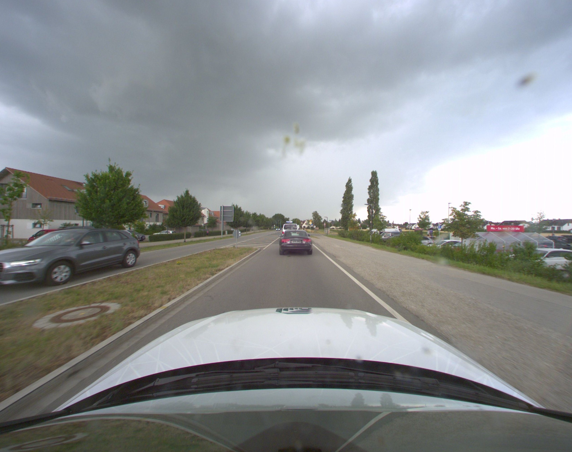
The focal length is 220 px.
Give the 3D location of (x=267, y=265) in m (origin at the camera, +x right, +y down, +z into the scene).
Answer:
(-0.71, 1.55, 8.81)

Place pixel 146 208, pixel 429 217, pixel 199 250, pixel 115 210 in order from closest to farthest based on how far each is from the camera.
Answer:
1. pixel 199 250
2. pixel 115 210
3. pixel 146 208
4. pixel 429 217

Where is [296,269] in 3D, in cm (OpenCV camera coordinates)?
(40, 152, 770)

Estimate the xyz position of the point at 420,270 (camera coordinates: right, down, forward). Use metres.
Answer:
(5.16, 1.68, 8.27)

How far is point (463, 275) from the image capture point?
7548 mm

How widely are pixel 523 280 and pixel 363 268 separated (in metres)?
4.74

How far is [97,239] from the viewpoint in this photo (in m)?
7.86

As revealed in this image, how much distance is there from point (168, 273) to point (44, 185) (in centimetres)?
4358

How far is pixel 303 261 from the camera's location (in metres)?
9.45

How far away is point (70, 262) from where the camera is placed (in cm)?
656

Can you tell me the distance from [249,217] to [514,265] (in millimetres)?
58402

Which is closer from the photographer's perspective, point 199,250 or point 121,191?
point 199,250

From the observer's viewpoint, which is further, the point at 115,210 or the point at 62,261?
the point at 115,210

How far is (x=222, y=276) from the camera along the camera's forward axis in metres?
6.96

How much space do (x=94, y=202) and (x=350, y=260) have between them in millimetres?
18467

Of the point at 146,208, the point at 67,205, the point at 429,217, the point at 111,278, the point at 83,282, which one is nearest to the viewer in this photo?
the point at 83,282

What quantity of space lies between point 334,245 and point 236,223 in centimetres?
3648

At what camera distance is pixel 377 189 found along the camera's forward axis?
5759cm

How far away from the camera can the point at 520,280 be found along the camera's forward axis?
6671 mm

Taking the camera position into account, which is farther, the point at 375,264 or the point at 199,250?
the point at 199,250

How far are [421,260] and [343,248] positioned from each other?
6051mm

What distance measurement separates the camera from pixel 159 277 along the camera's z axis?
6.47 meters

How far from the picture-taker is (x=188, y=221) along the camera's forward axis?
2849cm
